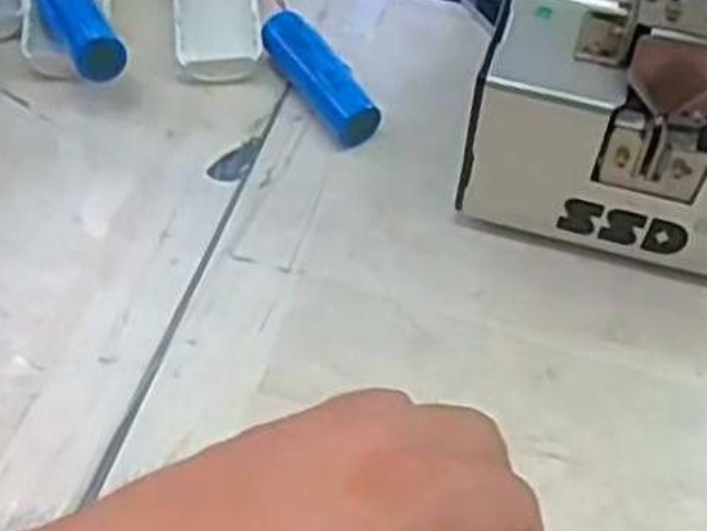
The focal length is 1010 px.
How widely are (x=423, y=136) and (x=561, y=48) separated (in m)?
0.091

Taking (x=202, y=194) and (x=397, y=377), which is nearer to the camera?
(x=397, y=377)

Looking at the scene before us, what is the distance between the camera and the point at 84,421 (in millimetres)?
359

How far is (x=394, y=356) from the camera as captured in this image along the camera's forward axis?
1.247 feet

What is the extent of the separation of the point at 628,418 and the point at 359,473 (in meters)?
0.163

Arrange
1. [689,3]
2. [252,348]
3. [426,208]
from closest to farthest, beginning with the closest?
[689,3]
[252,348]
[426,208]

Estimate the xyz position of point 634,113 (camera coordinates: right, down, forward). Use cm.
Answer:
(9.7, -5.2, 35.3)

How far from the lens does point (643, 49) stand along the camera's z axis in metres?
0.347

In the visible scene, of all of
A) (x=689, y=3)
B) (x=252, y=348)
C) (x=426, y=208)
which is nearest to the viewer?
(x=689, y=3)

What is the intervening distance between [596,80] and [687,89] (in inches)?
1.21

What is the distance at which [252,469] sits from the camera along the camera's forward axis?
0.239 m

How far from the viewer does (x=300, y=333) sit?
15.19 inches

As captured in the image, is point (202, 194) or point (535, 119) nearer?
point (535, 119)

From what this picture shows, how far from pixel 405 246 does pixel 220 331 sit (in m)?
0.084

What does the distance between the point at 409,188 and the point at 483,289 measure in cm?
5.8

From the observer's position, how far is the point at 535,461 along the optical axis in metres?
0.354

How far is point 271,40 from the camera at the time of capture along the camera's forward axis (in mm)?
457

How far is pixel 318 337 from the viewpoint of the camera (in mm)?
385

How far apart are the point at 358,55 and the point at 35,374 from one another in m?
0.211

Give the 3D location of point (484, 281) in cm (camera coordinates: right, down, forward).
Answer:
(5.2, 0.6, 40.2)

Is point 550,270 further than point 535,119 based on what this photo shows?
Yes

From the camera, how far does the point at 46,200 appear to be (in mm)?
420

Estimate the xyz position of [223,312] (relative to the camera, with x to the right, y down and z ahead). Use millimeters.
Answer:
(-50, 18, 391)
